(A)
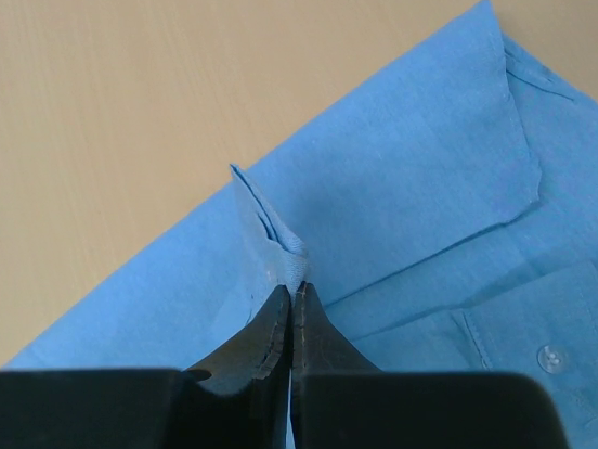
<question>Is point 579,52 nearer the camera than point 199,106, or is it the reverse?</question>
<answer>Point 579,52.</answer>
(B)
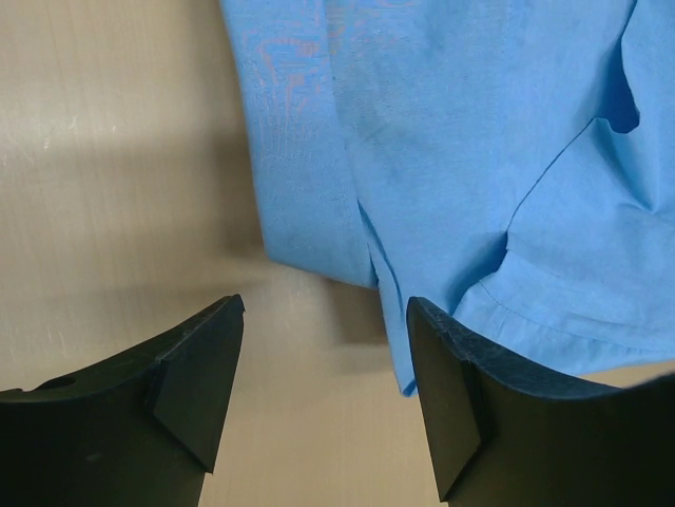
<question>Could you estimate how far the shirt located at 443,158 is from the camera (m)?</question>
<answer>Depth: 0.197 metres.</answer>
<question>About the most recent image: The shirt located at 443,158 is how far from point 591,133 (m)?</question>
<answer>Around 0.107 metres.</answer>
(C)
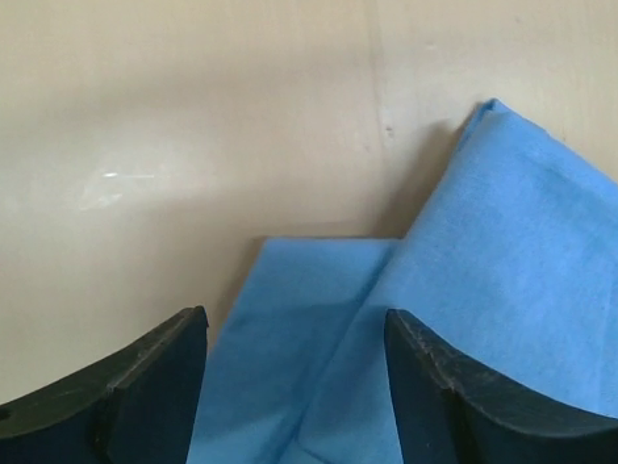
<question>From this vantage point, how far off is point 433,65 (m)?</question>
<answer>The depth is 0.158 metres.</answer>
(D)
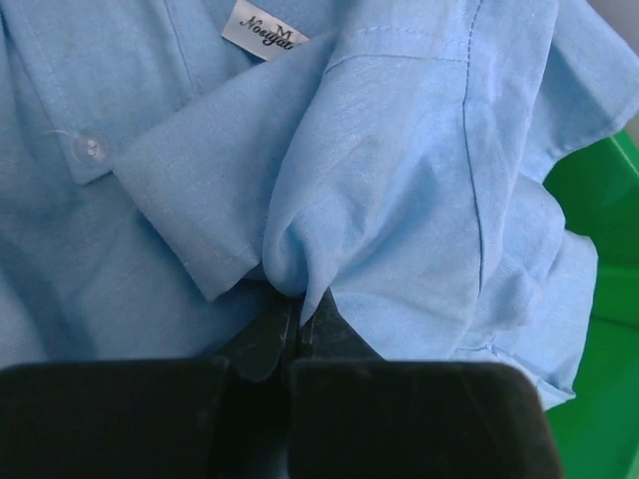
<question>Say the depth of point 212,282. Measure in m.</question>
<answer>Somewhere near 0.117 metres.</answer>
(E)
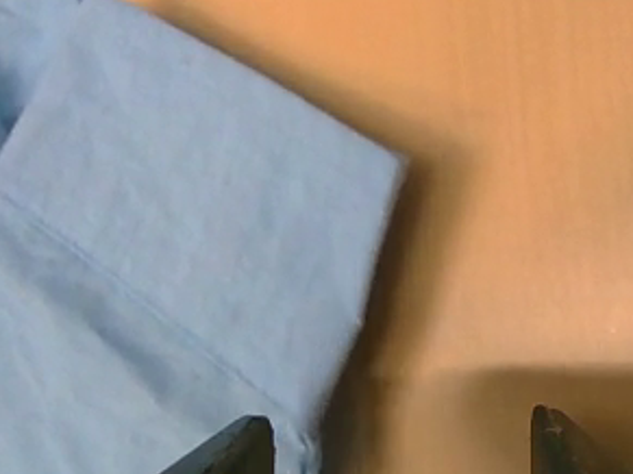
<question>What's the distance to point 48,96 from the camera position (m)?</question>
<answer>The camera is 0.223 metres from point 48,96.</answer>
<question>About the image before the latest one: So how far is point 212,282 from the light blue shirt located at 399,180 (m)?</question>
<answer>Approximately 0.068 metres.</answer>
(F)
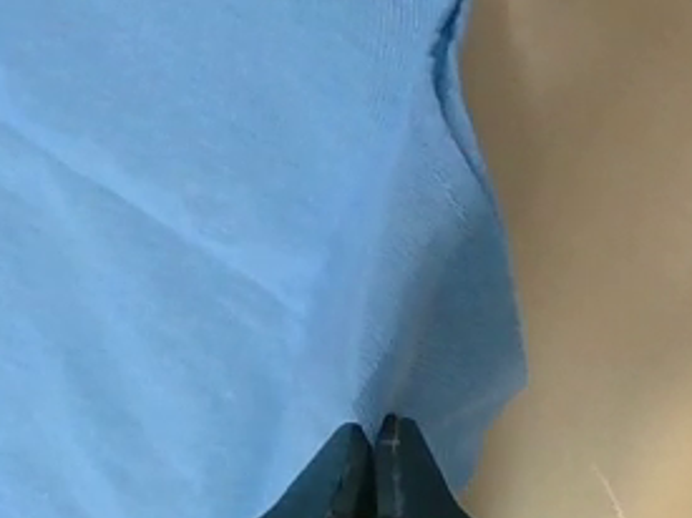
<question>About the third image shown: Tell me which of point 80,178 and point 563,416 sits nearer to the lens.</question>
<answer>Looks like point 563,416.</answer>
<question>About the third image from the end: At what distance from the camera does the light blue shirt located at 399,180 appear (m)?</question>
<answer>I'd estimate 0.129 metres.</answer>
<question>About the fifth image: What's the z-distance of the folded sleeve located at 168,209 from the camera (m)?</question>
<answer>Depth: 0.201 metres.</answer>
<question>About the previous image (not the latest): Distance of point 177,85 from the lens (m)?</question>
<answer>0.204 metres from the camera.</answer>
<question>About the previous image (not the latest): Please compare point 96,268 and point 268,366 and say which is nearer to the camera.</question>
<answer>Point 268,366 is nearer.</answer>
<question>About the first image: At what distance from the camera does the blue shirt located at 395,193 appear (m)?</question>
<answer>0.229 metres from the camera.</answer>
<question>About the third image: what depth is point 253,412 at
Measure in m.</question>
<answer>The camera is 0.147 metres from point 253,412.</answer>
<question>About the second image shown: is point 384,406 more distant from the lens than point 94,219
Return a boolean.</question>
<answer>True</answer>
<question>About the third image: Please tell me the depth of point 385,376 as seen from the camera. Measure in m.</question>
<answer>0.144 metres or so.</answer>
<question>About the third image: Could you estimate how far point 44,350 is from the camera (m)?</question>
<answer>It's roughly 0.156 metres from the lens.</answer>
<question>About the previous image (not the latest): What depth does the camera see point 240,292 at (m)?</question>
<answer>0.186 metres.</answer>
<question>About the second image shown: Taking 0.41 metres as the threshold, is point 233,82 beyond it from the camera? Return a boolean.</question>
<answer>False</answer>
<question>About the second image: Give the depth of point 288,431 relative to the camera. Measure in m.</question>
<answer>It's 0.212 metres away.</answer>
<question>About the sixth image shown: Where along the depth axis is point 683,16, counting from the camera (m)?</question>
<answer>It's roughly 0.187 metres from the lens.</answer>
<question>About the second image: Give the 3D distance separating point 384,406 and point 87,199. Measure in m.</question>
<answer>Straight line: 0.179 metres.</answer>
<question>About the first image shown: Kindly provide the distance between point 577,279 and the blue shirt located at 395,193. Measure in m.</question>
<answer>Best guess: 0.094 metres.</answer>
